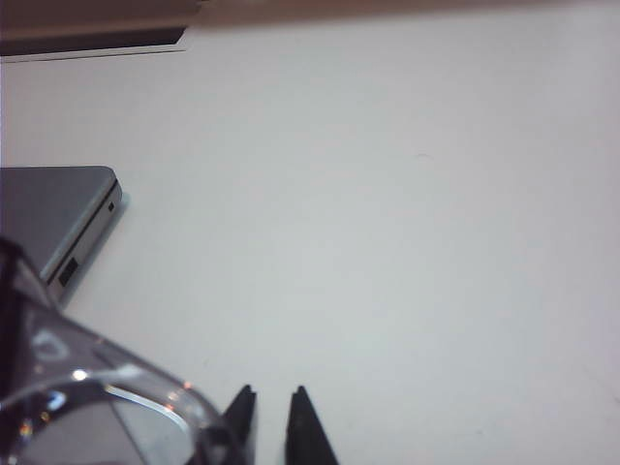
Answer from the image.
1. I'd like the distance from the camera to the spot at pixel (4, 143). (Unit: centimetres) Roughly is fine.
31
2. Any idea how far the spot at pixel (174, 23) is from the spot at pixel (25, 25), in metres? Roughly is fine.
0.19
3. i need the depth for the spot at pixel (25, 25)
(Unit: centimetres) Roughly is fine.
50
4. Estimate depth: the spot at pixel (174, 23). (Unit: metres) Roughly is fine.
0.47
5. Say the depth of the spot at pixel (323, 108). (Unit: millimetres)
308
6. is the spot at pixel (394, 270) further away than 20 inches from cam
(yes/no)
no
